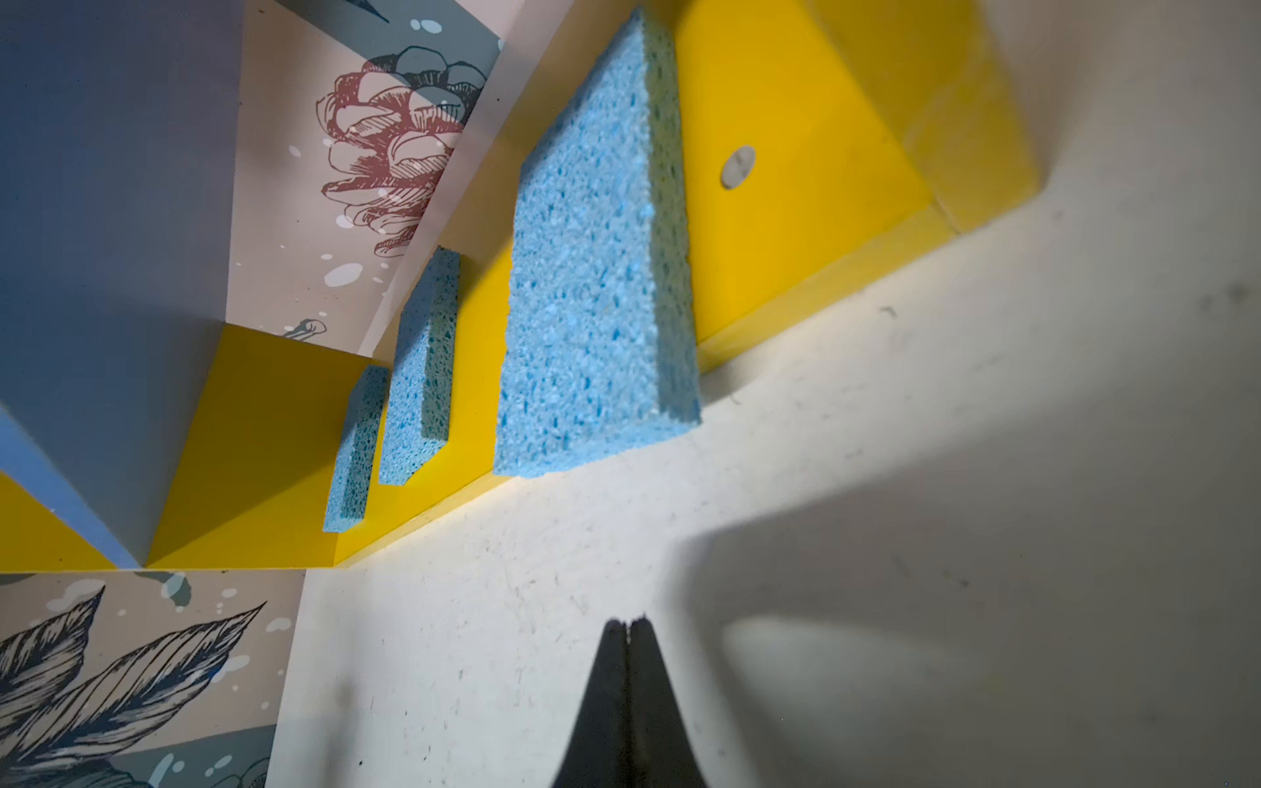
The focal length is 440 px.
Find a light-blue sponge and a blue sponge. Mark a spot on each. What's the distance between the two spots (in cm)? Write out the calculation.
Light-blue sponge: at (418, 414), depth ≈ 23.0 cm
Blue sponge: at (597, 379), depth ≈ 10.7 cm
Difference across the image ≈ 10.3 cm
Depth difference = 23.0 - 10.7 = 12.3 cm
Distance = √(difference across the image² + depth difference²) = √(10.3² + 12.3²) = 16.0 cm
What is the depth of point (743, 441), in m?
0.103
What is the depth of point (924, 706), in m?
0.068
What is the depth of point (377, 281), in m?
0.608
